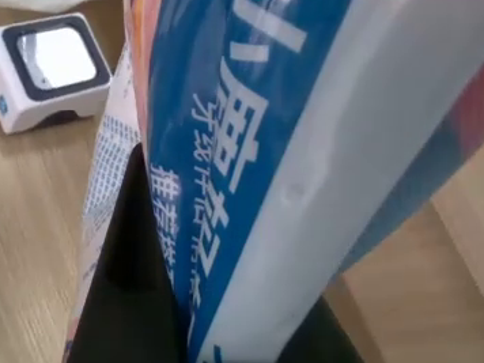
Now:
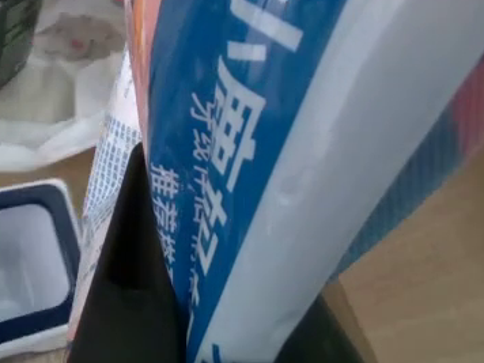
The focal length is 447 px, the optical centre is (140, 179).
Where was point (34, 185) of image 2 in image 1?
[65, 17]
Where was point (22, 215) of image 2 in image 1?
[62, 33]
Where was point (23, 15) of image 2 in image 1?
out of view
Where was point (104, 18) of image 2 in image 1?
out of view
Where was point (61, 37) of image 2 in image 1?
out of view
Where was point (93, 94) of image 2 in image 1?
out of view
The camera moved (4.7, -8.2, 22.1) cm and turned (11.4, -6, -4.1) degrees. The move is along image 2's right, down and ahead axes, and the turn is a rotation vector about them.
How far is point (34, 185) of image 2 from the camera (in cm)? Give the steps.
In image 1: (65, 17)
Lens distortion: small
With the camera's turn undone = (65, 17) rotated by (-11.4, 6, 4.1) degrees = (123, 110)
Parallax in x = 123 - 34 = 89 px
Pixels from centre = 123 - 140 = -17 px
Depth = (focal length * move right - pixels from centre * move ahead) / parallax = (447 * 4.7 - (-17) * 22.1) / 89 = (2100.9 - (-375.7)) / 89 = 2476.6 / 89 = 27.8 cm
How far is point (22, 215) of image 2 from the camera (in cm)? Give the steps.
In image 1: (62, 33)
Lens distortion: small
With the camera's turn undone = (62, 33) rotated by (-11.4, 6, 4.1) degrees = (119, 124)
Parallax in x = 119 - 22 = 97 px
Pixels from centre = 119 - 140 = -21 px
Depth = (focal length * move right - pixels from centre * move ahead) / parallax = (447 * 4.7 - (-21) * 22.1) / 97 = (2100.9 - (-464.1)) / 97 = 2565 / 97 = 26.4 cm
